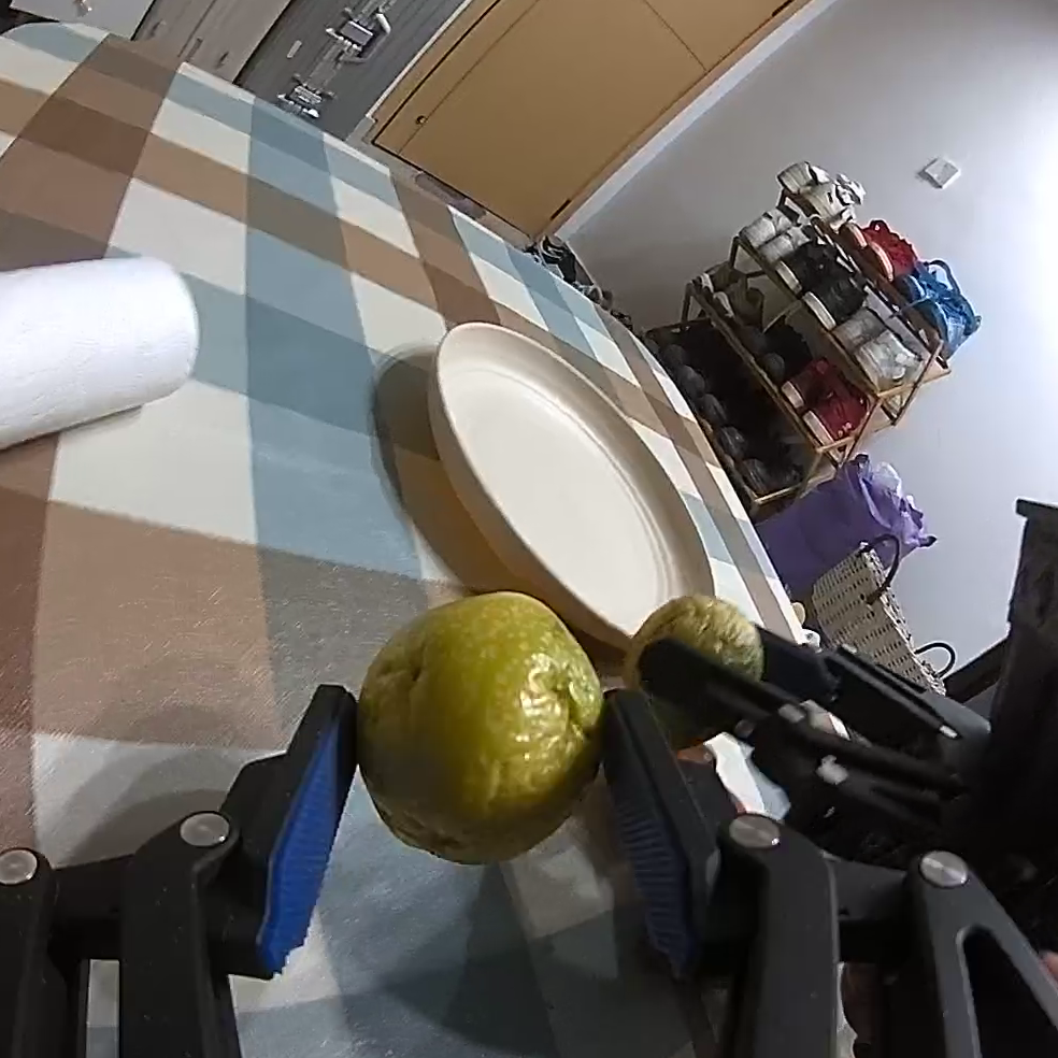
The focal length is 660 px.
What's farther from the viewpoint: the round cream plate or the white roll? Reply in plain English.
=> the round cream plate
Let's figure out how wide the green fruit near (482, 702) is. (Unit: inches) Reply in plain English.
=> 1.8 in or so.
